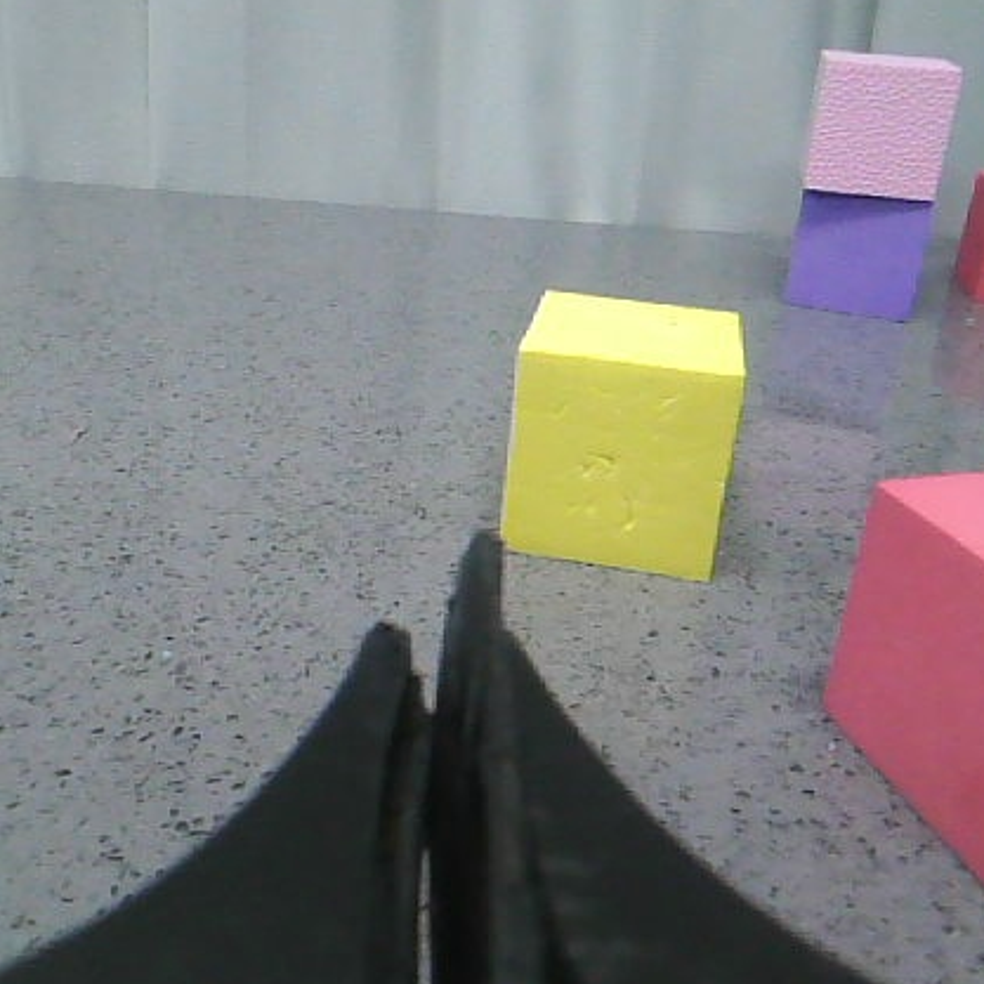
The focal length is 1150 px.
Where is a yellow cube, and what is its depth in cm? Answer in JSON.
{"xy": [626, 388], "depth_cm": 30.6}
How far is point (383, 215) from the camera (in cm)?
72.4
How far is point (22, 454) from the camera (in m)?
0.37
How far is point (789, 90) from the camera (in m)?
0.71
